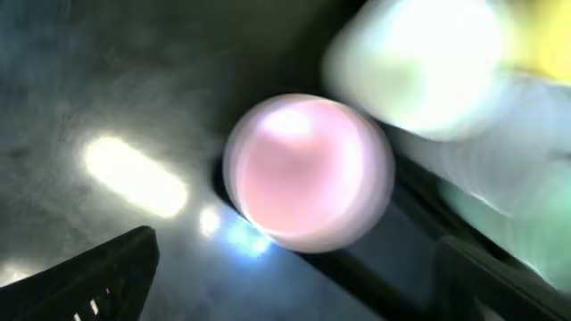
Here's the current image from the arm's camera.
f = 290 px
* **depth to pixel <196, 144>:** 21.8 cm.
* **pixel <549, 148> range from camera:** 17.8 cm.
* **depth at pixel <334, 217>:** 15.5 cm.
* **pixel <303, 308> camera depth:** 26.2 cm.
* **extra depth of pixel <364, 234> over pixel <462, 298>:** 17.9 cm.
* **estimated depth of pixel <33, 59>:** 18.6 cm.
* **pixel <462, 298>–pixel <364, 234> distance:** 18.3 cm.
